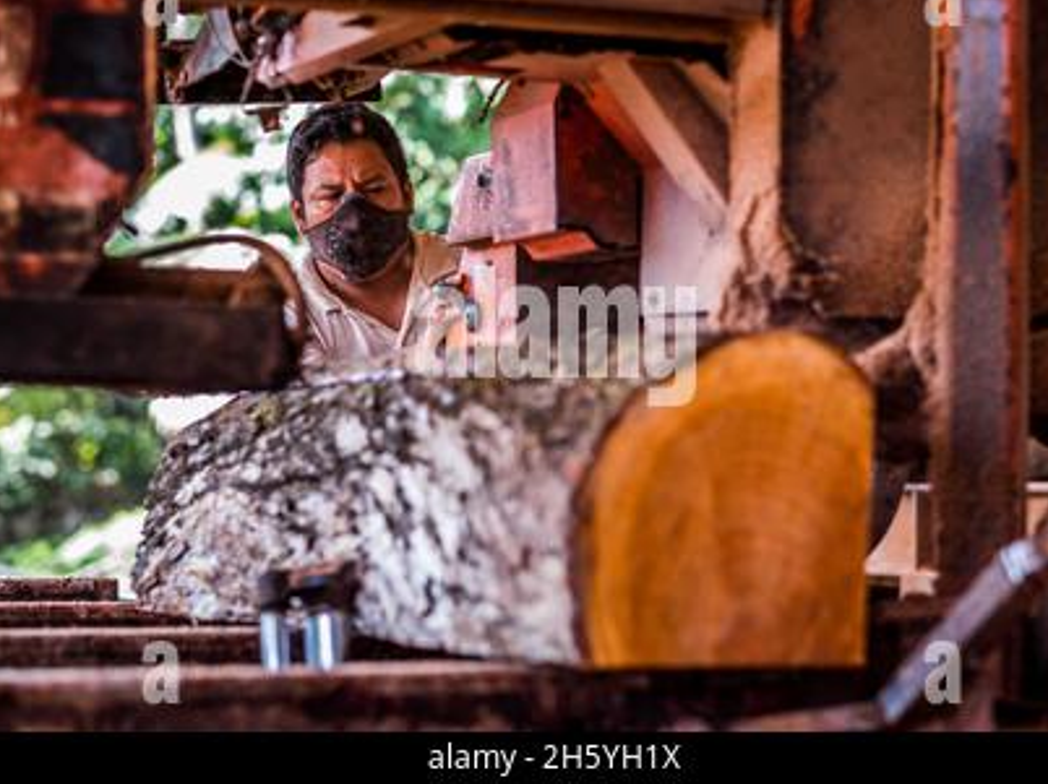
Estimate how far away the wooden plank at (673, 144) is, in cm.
393.6
